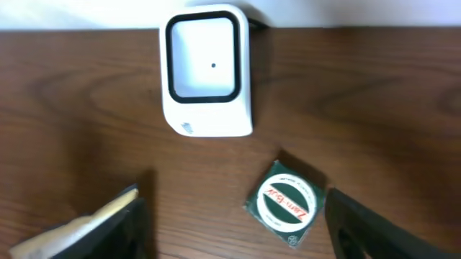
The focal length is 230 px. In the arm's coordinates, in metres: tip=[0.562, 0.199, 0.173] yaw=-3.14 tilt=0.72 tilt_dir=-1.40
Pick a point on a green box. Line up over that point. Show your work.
Green box: at (284, 204)
Where the gripper would land: (250, 203)
Gap right in the picture ≈ 0.033 m
Gap up in the picture ≈ -0.001 m
Picture right, in the arm's axes = (cos(yaw), sin(yaw)) = (cos(-3.14), sin(-3.14)) = (-1.000, -0.002)
Picture up, in the arm's axes = (-sin(yaw), cos(yaw)) = (0.002, -1.000)
Move = gap right × picture right + gap up × picture up = 0.033 × (-1.000, -0.002) + (-0.001) × (0.002, -1.000) = (-0.033, 0.001) m
Target = tip + move = (0.562, 0.199) + (-0.033, 0.001) = (0.529, 0.200) m
Distance to move = √((-0.033)² + 0.001²) = 0.033 m
Lined up already (within 0.02 m)? 0.033 ≥ 0.02, so no
